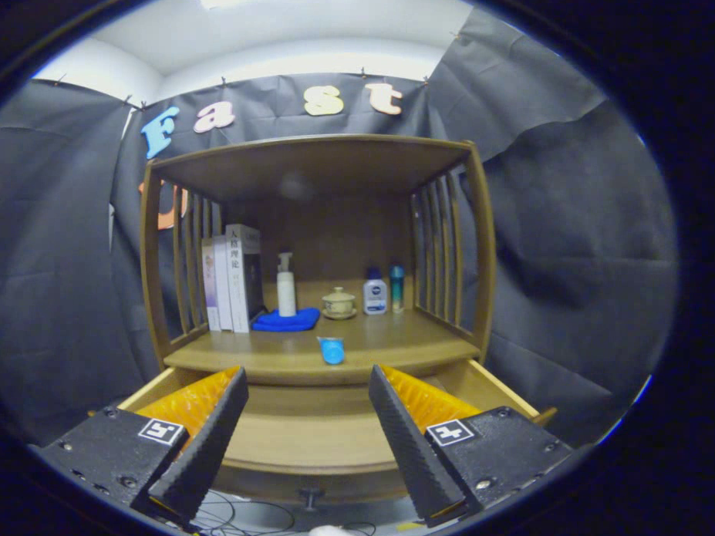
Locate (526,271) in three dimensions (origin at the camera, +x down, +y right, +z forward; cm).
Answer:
(0.9, 60.3, 72.0)

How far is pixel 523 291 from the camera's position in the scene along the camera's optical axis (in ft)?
2.427

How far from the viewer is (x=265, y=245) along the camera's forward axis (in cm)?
63.5

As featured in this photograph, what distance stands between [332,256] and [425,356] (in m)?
0.402

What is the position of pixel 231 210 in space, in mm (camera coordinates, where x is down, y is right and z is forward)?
(-187, -344, 612)

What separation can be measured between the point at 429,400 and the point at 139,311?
111.4cm

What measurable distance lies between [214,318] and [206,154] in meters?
0.403

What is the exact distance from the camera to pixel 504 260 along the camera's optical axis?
83.4 centimetres

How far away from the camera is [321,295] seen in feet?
2.174

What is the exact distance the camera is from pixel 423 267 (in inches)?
25.42

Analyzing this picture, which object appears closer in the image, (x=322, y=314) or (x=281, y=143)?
(x=281, y=143)

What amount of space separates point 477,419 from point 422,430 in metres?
0.023

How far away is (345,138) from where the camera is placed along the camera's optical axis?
1.094 ft

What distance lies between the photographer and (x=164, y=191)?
0.708 metres

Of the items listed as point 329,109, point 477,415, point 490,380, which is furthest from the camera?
point 329,109

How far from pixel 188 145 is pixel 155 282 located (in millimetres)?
897

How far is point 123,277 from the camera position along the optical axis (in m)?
0.690

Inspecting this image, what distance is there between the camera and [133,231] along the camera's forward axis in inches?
27.39

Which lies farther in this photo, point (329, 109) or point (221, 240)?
point (329, 109)

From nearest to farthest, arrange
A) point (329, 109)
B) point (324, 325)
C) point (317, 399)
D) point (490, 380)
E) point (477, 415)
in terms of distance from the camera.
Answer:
point (477, 415) → point (490, 380) → point (317, 399) → point (324, 325) → point (329, 109)

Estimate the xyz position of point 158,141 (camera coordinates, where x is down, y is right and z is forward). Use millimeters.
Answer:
(-705, -886, 719)

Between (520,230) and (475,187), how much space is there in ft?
1.692

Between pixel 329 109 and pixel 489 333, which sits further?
pixel 329 109
